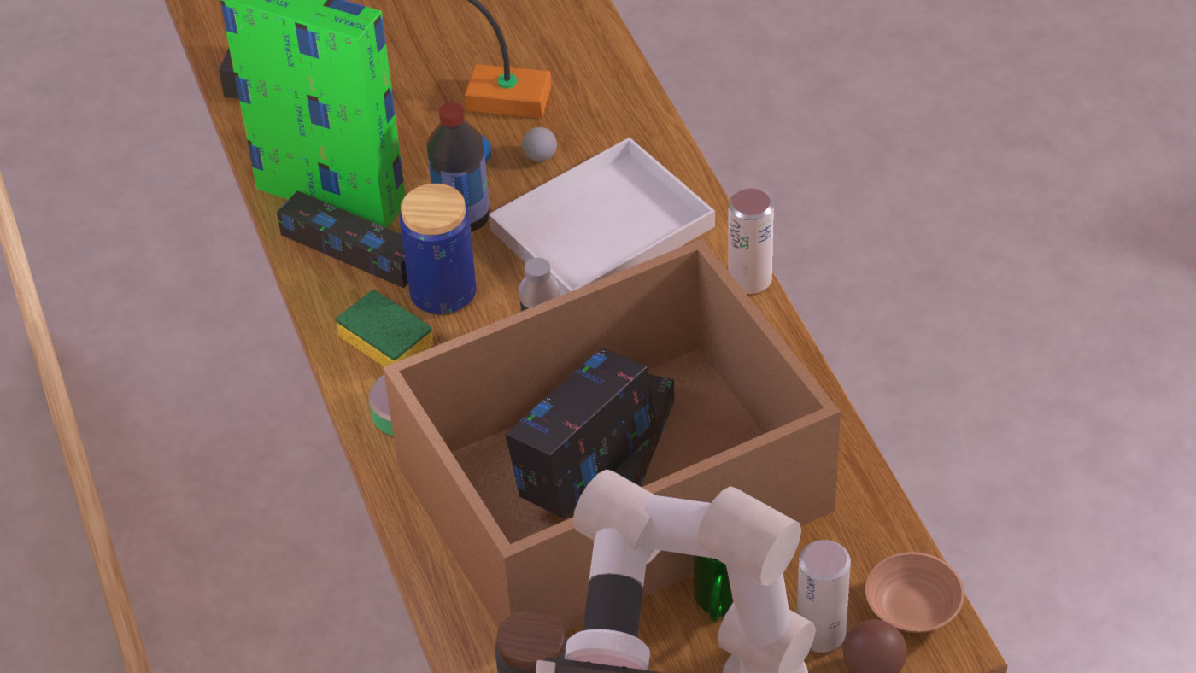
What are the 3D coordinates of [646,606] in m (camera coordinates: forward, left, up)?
(2.650, -0.052, -0.293)

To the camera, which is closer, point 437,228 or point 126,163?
point 437,228

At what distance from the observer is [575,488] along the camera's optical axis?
2.678 m

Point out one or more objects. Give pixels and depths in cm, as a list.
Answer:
- box (582, 430): 265.1 cm

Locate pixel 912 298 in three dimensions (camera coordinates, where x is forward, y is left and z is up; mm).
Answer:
(3873, -499, 60)

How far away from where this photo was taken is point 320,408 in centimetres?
376.0

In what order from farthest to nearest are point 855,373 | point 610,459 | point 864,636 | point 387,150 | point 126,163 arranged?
point 126,163, point 855,373, point 387,150, point 610,459, point 864,636

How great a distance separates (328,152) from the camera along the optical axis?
299.8 centimetres

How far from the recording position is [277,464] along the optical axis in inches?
145.20

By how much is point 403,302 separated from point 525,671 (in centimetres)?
65.8

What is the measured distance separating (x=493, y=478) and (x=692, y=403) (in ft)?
0.827

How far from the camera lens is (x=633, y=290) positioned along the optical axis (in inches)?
109.05

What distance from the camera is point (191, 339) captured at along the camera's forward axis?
12.694 ft

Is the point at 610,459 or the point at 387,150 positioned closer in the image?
the point at 610,459

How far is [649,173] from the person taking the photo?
10.189ft

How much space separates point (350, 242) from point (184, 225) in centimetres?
112.7

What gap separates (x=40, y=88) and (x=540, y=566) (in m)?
2.099

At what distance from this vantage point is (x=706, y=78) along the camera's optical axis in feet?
13.931
